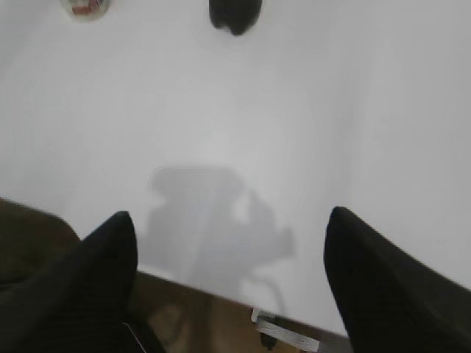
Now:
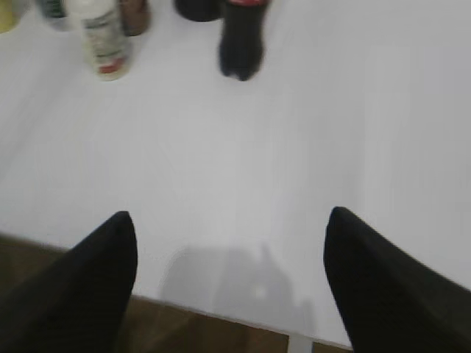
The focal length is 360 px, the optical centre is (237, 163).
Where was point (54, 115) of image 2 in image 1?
[69, 32]
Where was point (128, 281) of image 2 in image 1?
on the gripper
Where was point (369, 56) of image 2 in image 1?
[431, 22]
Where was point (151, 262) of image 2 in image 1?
[154, 218]
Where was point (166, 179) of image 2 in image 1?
[181, 130]
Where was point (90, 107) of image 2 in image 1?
[109, 30]
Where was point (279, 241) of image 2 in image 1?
[287, 220]
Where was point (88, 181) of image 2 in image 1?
[99, 117]
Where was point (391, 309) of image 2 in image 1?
on the gripper
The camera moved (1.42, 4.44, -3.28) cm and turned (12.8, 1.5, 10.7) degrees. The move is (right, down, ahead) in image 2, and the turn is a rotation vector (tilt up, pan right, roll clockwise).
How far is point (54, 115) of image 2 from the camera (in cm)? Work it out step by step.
In image 1: (69, 32)
Lens distortion: small
Without the rotation = (69, 32) rotated by (-12.8, -1.5, -10.7) degrees = (52, 149)
Shift in y = 149 - 115 = 34 px
Pixels from centre = 149 - 163 = -14 px
Depth = (focal length * move down - pixels from centre * move ahead) / shift = (360 * 4.44 - (-14) * (-3.28)) / 34 = (1598.4 - 45.92) / 34 = 1552.48 / 34 = 45.7 cm
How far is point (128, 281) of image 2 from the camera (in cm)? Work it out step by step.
In image 1: it moves with the camera, so can't triangulate
Depth by eye: about 11.1 cm
